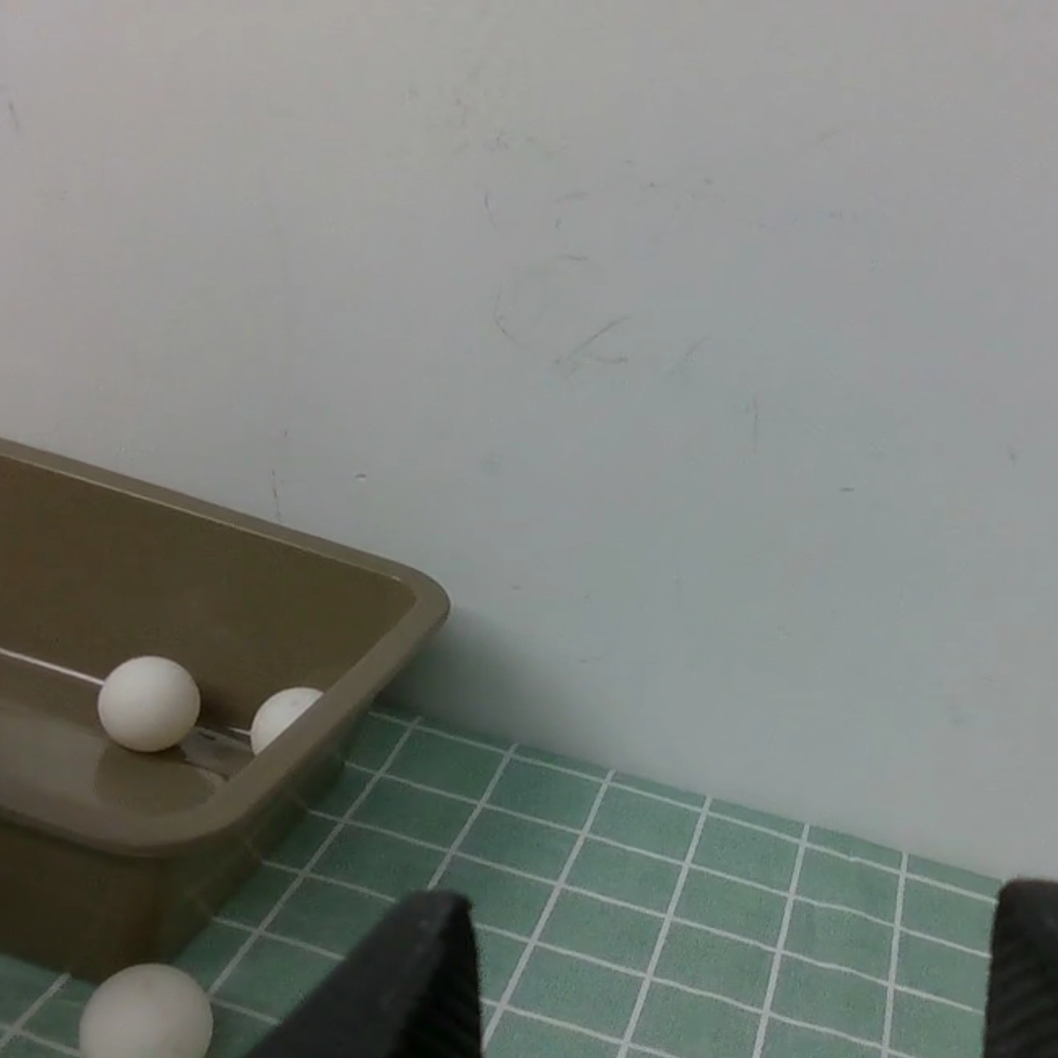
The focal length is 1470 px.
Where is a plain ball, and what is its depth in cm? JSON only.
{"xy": [148, 702], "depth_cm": 62.3}
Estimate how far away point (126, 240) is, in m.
0.641
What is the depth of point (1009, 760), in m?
0.670
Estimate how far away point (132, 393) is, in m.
0.671
